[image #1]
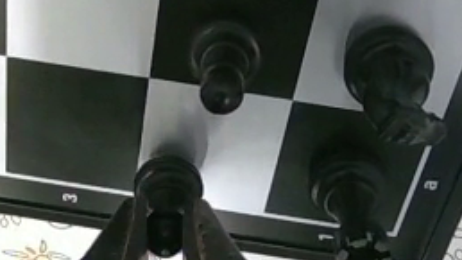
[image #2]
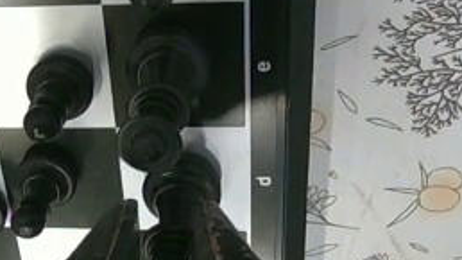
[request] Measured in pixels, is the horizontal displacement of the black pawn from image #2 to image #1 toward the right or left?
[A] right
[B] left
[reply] [A]
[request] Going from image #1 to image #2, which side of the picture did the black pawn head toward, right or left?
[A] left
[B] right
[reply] [A]
